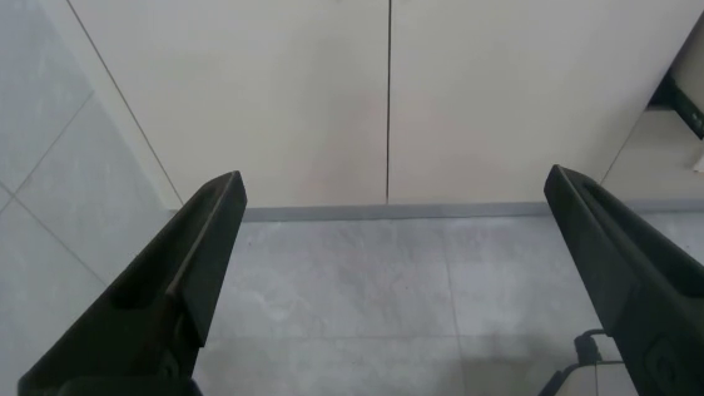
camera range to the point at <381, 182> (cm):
81.9
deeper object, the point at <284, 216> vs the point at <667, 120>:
point at <284, 216>
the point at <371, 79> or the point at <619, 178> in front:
point at <371, 79>
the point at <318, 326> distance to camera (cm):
82.9
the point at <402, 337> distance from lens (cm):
79.6
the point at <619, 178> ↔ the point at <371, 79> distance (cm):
56.9
